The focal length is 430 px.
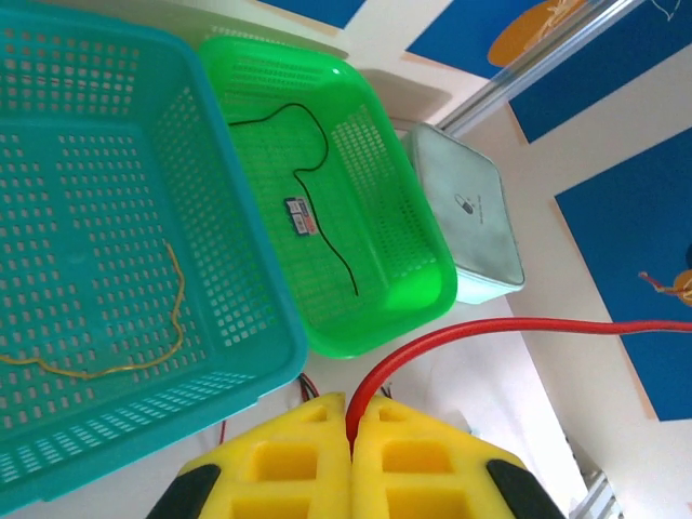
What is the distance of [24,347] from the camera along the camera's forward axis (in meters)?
0.330

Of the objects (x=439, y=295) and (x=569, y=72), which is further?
(x=569, y=72)

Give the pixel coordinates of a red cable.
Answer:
(465, 331)

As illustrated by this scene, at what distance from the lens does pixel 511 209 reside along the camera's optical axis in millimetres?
843

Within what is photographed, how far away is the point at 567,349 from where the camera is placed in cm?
79.2

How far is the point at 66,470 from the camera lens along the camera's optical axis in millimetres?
240

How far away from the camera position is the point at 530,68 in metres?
0.759

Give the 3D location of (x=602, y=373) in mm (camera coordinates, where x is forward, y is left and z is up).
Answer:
(752, -457, -205)

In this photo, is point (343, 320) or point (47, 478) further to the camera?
point (343, 320)

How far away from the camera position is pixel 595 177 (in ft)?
2.392

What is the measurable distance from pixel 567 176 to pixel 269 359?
0.652m

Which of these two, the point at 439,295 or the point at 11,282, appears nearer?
the point at 11,282

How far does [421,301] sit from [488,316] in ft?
0.810

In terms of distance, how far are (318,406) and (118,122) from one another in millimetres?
463

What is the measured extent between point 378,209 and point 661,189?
17.97 inches

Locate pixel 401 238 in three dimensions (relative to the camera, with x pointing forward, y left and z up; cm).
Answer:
(58.3, -7.5, 2.8)

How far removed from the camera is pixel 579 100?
73.5cm

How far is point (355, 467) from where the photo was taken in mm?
63
